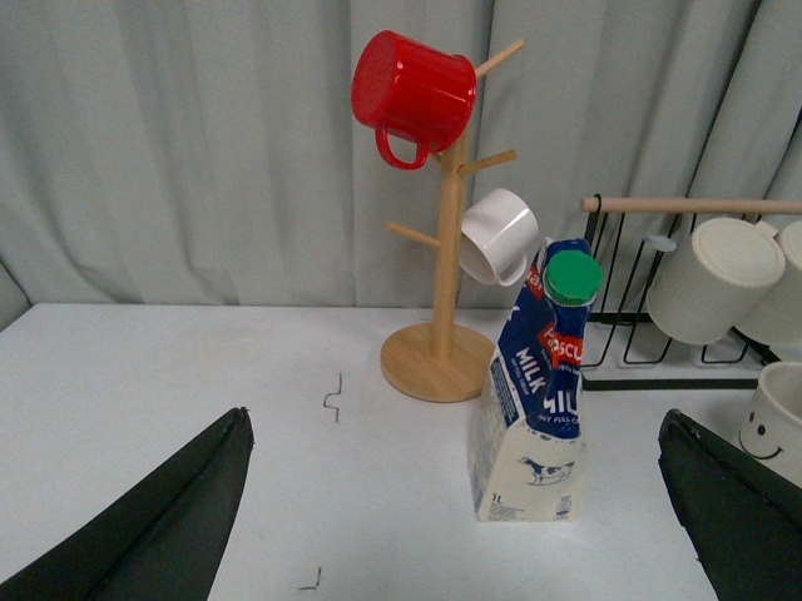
<question>Someone faces the lens and wants the green cap at <574, 274>. Starting from the cup at <414, 90>, which way should they reach, their left or right?</question>
<answer>left</answer>
<question>Of the cup at <414, 90> or the green cap at <574, 274>, which would a left-moving sweep hit last?</question>
<answer>the cup</answer>
